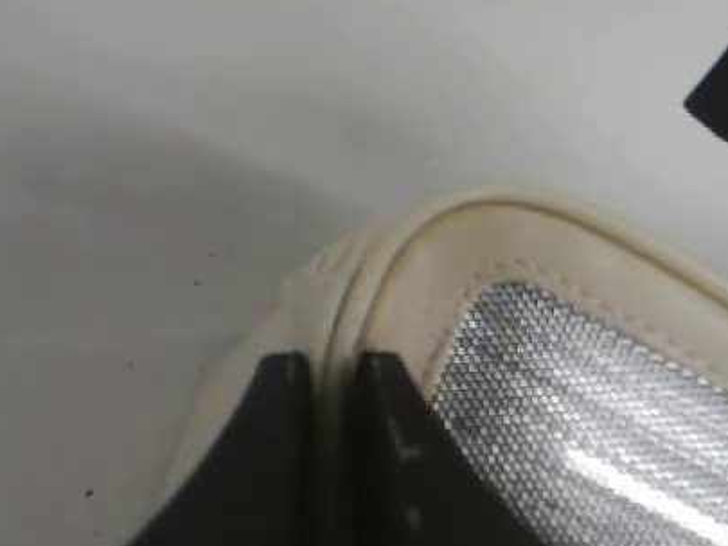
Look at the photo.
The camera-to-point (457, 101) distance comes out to twelve inches.
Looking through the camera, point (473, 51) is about twelve inches away.
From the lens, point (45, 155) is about ten inches away.
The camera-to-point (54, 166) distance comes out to ten inches.
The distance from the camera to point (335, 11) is eleven inches.
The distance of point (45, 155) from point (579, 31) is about seven inches.
